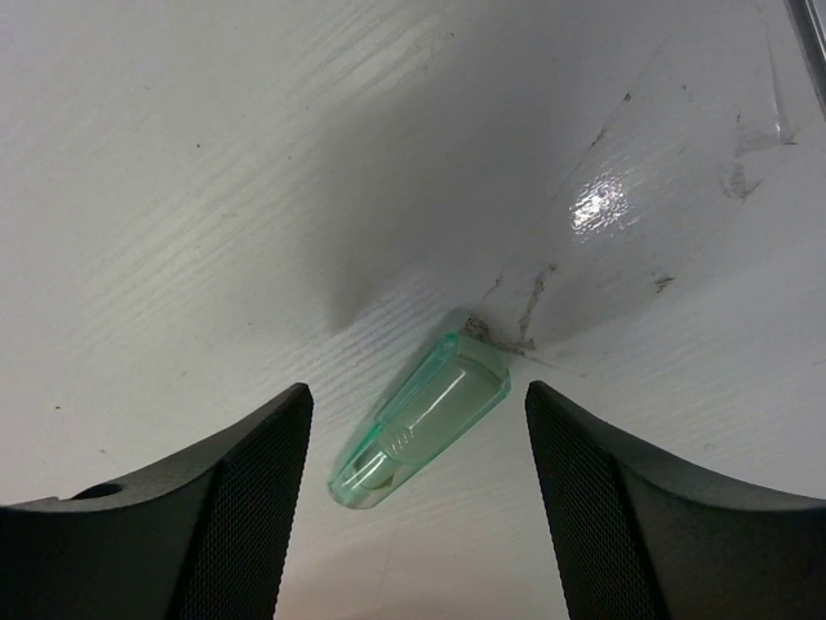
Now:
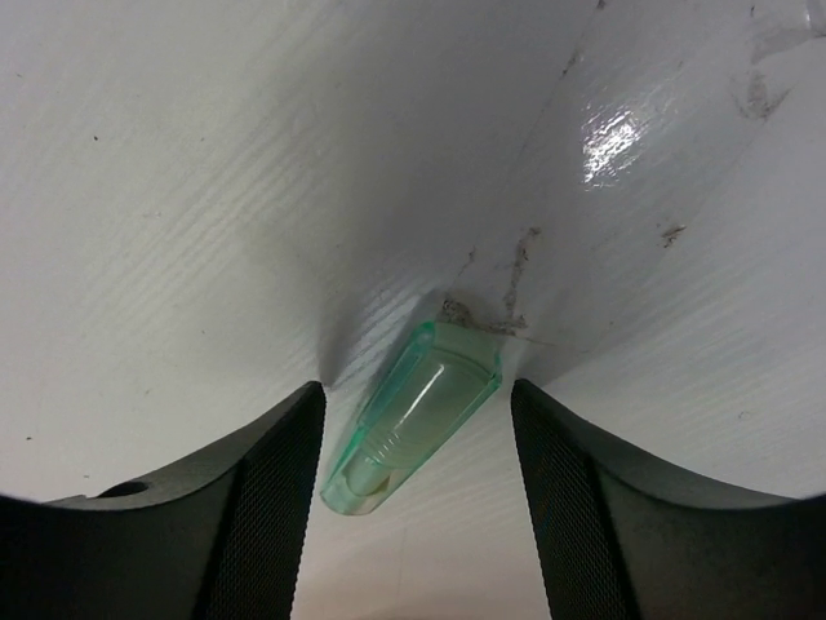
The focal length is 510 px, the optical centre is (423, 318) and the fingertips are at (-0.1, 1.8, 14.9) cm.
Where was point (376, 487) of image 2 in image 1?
[382, 482]
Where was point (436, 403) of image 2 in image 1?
[453, 405]
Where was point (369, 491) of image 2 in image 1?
[375, 485]
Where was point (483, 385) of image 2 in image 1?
[494, 393]
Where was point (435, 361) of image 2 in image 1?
[457, 366]
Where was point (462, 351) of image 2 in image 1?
[481, 361]
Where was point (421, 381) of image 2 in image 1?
[443, 384]
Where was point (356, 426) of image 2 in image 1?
[374, 423]
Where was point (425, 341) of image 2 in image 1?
[449, 348]
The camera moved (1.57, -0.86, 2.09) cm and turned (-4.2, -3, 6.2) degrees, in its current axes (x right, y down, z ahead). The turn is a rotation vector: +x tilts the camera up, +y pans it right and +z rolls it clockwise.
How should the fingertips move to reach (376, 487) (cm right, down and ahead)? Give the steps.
In image 1: (382, 482)
Lens distortion: small
With the camera's turn undone = (382, 482) rotated by (4.2, 3, -6.2) degrees = (425, 443)
Disparity in x = 425 - 376 = 49 px
Pixels from centre = 425 - 423 = 2 px
Depth = (focal length * move right - pixels from centre * move ahead) / disparity = (510 * 1.57 - 2 * 2.09) / 49 = (800.7 - 4.18) / 49 = 796.52 / 49 = 16.3 cm
Right of the camera = (x - centre x) * depth / focal length = (376 - 423) * 16.3 / 510 = -1.5 cm
Down from the camera = (y - centre y) * depth / focal length = (487 - 318) * 16.3 / 510 = 5.4 cm
From the fingertips = (right, down, depth) - fingertips = (-1.5, 5.4, 16.3) - (-0.1, 1.8, 14.9) = (-1.4, 3.6, 1.4) cm
Between the fingers? no
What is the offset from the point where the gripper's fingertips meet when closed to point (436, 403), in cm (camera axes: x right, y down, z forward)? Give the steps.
In image 1: (453, 405)
Lens distortion: small
With the camera's turn undone = (453, 405) rotated by (4.2, 3, -6.2) degrees = (487, 362)
Disparity in x = 487 - 436 = 51 px
Pixels from centre = 487 - 423 = 64 px
Depth = (focal length * move right - pixels from centre * move ahead) / disparity = (510 * 1.57 - 64 * 2.09) / 51 = (800.7 - 133.76) / 51 = 666.94 / 51 = 13.1 cm
Right of the camera = (x - centre x) * depth / focal length = (436 - 423) * 13.1 / 510 = 0.3 cm
Down from the camera = (y - centre y) * depth / focal length = (403 - 318) * 13.1 / 510 = 2.2 cm
From the fingertips = (right, down, depth) - fingertips = (0.3, 2.2, 13.1) - (-0.1, 1.8, 14.9) = (0.4, 0.4, -1.8) cm
Between the fingers? maybe
